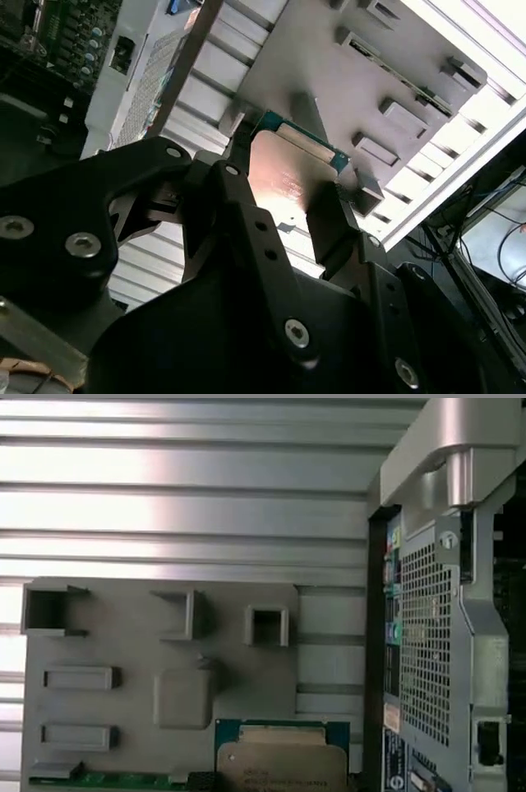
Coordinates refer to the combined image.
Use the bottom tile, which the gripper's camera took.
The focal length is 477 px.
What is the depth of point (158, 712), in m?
0.241
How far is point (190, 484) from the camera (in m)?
0.396
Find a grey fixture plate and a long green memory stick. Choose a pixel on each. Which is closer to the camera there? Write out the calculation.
Grey fixture plate: at (160, 696), depth ≈ 24.1 cm
Long green memory stick: at (124, 780), depth ≈ 36.1 cm
Depths: 24.1 < 36.1
Answer: grey fixture plate
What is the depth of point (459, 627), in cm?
23.1
